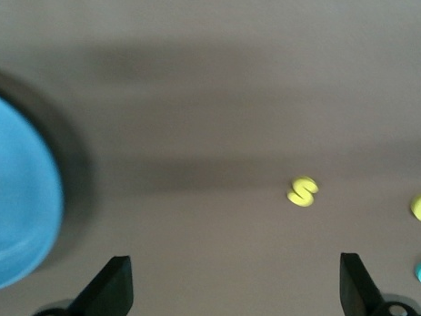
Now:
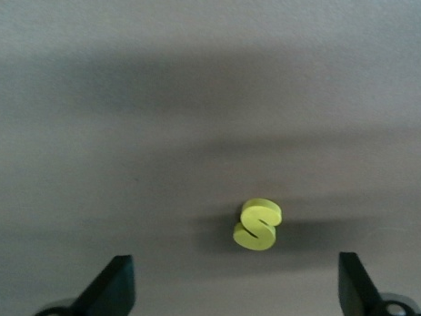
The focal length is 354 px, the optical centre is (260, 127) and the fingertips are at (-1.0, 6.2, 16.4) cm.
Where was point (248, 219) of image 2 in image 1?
[298, 187]
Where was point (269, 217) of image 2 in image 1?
[310, 187]
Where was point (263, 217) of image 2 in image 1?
[307, 187]
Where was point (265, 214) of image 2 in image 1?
[308, 185]
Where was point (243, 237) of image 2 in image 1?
[294, 197]
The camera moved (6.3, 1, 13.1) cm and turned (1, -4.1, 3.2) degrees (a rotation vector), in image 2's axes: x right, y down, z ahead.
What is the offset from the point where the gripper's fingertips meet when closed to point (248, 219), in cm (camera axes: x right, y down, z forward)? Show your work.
Match in image 1: (298, 187)
Lens distortion: small
With the camera's turn undone = (298, 187) rotated by (-1, 4.1, -3.2) degrees = (328, 191)
Shift in x = 328 - 248 = 80 px
Pixels from centre = 328 - 260 = 68 px
Depth = (focal length · move right - pixels from centre · move ahead) / shift = (354 · 6.3 - 68 · 13.1) / 80 = (2230.2 - 890.8) / 80 = 1339.4 / 80 = 16.7 cm
Right of the camera = (x - centre x) · depth / focal length = (248 - 260) · 16.7 / 354 = -0.6 cm
Down from the camera = (y - centre y) · depth / focal length = (219 - 127) · 16.7 / 354 = 4.3 cm
From the fingertips = (right, down, depth) - fingertips = (-0.6, 4.3, 16.7) - (-1.0, 6.2, 16.4) = (0.4, -1.9, 0.3) cm
Between the fingers? maybe
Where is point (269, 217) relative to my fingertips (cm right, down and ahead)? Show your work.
Match in image 1: (310, 187)
Lens distortion: small
With the camera's turn undone = (310, 187) rotated by (-1, 4.1, -3.2) degrees = (340, 191)
Shift in x = 340 - 269 = 71 px
Pixels from centre = 340 - 260 = 80 px
Depth = (focal length · move right - pixels from centre · move ahead) / shift = (354 · 6.3 - 80 · 13.1) / 71 = (2230.2 - 1048) / 71 = 1182.2 / 71 = 16.7 cm
Right of the camera = (x - centre x) · depth / focal length = (269 - 260) · 16.7 / 354 = 0.4 cm
Down from the camera = (y - centre y) · depth / focal length = (217 - 127) · 16.7 / 354 = 4.2 cm
From the fingertips = (right, down, depth) - fingertips = (0.4, 4.2, 16.7) - (-1.0, 6.2, 16.4) = (1.4, -2.0, 0.3) cm
Between the fingers? no
